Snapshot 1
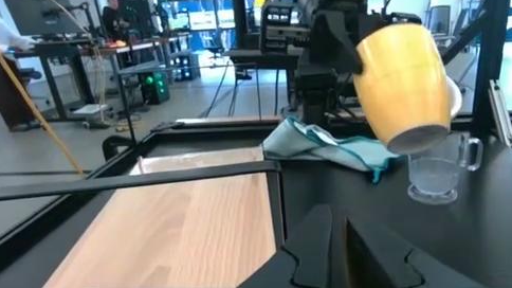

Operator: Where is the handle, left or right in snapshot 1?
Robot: right
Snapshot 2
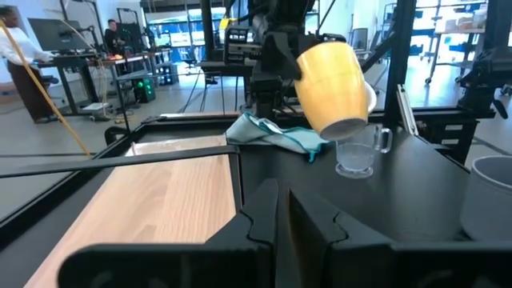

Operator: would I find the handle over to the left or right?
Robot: right
